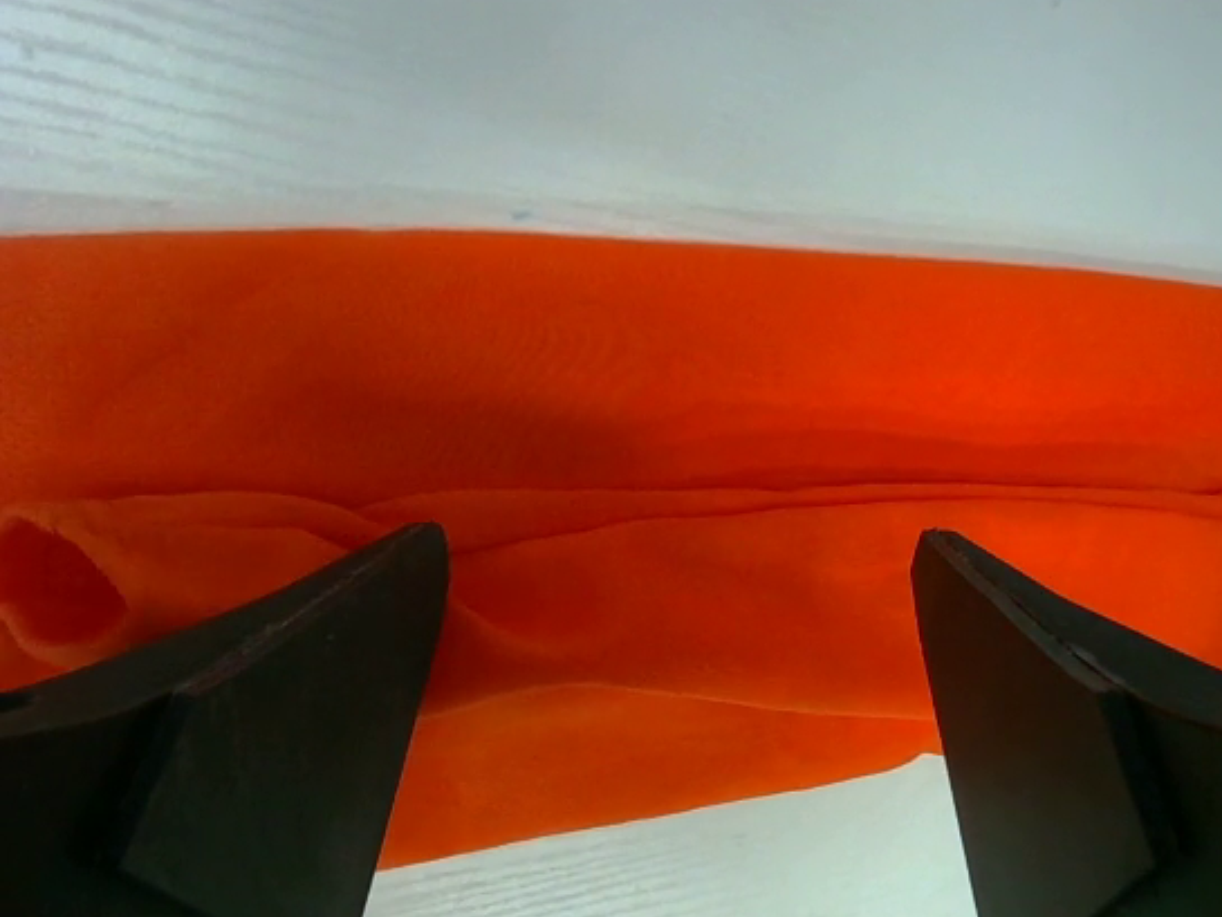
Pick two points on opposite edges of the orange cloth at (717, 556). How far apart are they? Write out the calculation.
Real size ~ 13.6 cm
Endpoints: (717, 247), (717, 799)
Size in pixels = 799 - 247 = 552 px
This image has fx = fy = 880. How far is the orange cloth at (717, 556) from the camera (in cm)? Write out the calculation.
Depth = focal length * real size / size in pixels = 880 * 13.6 / 552 = 21.7 cm
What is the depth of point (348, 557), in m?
0.127
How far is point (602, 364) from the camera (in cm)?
18.2
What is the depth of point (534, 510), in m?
0.182
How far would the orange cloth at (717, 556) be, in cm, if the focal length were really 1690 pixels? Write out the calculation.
Depth = focal length * real size / size in pixels = 1690 * 13.6 / 552 = 41.6 cm
